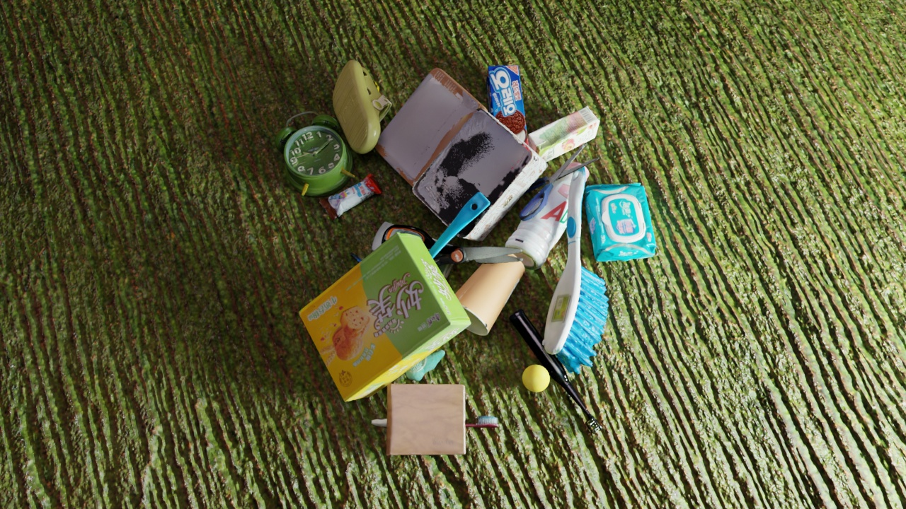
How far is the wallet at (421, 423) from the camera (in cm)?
93.6
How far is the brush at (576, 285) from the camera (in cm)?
99.5
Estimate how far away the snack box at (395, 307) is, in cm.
93.7
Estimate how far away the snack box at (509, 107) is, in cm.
112.0
